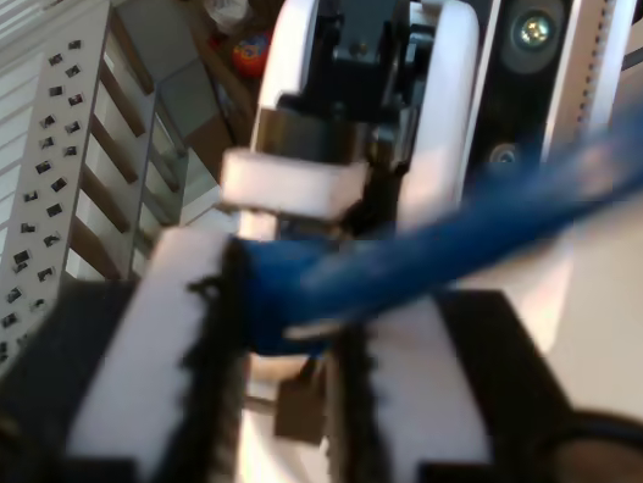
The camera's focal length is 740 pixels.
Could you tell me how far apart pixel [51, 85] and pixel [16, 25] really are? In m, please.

0.40 m

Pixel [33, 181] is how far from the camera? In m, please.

2.66 m

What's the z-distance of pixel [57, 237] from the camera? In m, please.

2.65 m

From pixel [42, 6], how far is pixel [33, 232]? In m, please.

0.92 m

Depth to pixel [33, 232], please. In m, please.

2.64 m

